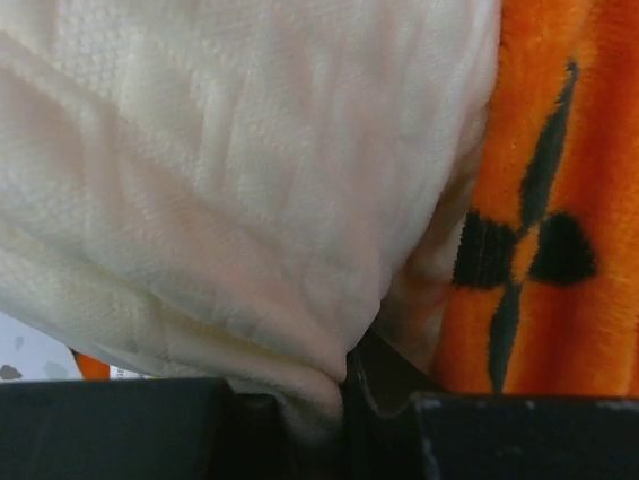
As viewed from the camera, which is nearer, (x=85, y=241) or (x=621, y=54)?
(x=85, y=241)

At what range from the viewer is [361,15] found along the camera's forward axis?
0.082 metres

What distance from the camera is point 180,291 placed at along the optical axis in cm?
7.1

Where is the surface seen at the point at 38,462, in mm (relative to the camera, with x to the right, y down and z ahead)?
(-20, 15, 30)

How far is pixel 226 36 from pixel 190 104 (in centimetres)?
1.3

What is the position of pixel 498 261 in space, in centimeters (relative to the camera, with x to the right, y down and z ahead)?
(4.3, 0.5, 10.6)

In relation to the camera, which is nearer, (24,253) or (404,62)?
(24,253)

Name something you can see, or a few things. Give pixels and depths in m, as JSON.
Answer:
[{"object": "pillow", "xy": [217, 167], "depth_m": 0.075}, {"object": "pillowcase", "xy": [408, 145], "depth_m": 0.093}]

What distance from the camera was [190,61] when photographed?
71 mm

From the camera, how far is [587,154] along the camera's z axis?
98 millimetres

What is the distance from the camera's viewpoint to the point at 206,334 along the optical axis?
76mm

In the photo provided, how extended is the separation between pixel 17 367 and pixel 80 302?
217 millimetres

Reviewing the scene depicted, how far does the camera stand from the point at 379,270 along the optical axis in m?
0.095

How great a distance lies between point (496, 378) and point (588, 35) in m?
0.080

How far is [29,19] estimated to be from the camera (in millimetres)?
64

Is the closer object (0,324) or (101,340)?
(101,340)

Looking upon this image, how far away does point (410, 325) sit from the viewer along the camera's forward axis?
0.387ft

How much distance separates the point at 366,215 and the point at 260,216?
23mm
